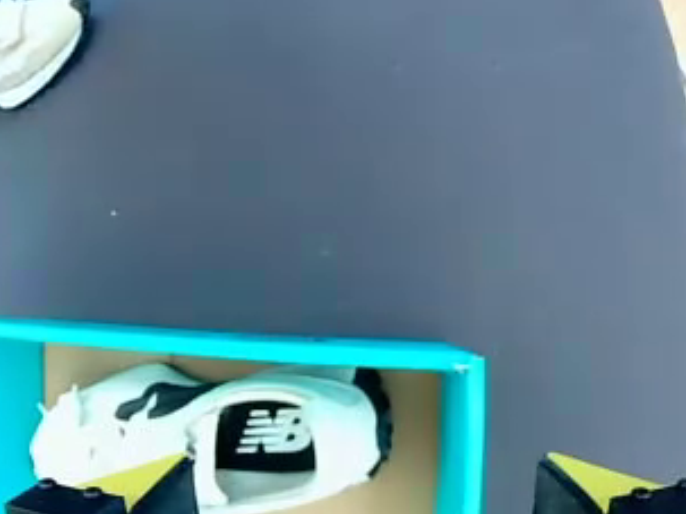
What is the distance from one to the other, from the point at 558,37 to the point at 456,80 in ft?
0.366

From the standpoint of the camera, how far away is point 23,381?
35.1 cm

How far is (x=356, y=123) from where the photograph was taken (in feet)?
1.242

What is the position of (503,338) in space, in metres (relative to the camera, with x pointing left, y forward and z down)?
(-0.119, 0.339, 0.060)

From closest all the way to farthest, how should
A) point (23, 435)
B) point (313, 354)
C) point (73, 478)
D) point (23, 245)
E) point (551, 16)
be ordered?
point (313, 354) → point (73, 478) → point (23, 435) → point (551, 16) → point (23, 245)

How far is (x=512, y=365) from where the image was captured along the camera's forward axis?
13.17 inches

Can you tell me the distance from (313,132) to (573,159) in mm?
214

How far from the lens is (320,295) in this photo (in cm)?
36.1

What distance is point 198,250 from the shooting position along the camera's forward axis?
1.242 ft

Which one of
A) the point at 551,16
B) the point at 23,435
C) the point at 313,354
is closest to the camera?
the point at 313,354

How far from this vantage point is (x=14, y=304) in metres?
0.398

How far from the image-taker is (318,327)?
35.7 centimetres

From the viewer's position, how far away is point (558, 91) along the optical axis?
363mm

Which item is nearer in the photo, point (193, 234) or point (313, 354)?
point (313, 354)

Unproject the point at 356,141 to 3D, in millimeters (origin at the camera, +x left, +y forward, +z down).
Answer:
(-10, 376, -92)

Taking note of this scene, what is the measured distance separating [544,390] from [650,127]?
24.8 centimetres

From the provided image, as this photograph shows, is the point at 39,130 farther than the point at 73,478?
Yes

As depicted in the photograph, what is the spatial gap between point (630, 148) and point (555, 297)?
0.492ft

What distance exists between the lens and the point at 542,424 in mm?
325

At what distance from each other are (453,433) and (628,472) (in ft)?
0.623

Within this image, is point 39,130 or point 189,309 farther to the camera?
point 39,130

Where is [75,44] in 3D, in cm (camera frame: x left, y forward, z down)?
(28.1, 41.0, -22.4)

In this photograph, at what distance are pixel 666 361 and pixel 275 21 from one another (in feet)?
1.486
